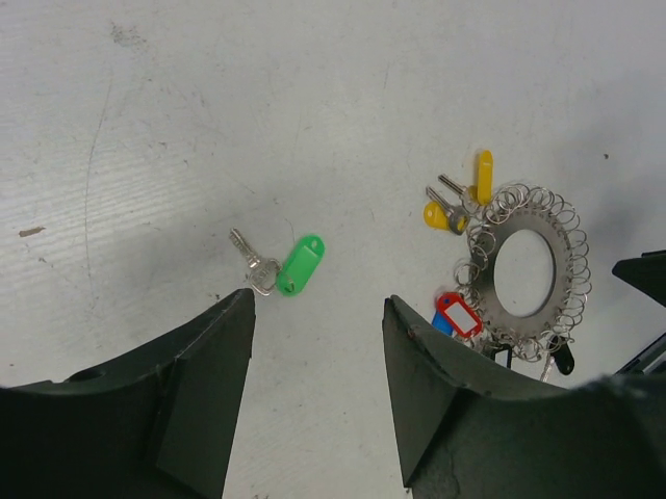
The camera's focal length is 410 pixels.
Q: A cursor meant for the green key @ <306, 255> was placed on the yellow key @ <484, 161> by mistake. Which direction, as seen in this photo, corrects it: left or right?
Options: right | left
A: left
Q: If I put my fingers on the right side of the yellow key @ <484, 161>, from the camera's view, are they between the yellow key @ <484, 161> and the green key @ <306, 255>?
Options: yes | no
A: no
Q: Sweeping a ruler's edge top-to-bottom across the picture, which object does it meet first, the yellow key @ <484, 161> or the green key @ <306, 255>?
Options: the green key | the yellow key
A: the yellow key
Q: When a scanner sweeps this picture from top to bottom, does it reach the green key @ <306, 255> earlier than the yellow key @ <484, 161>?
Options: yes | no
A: no
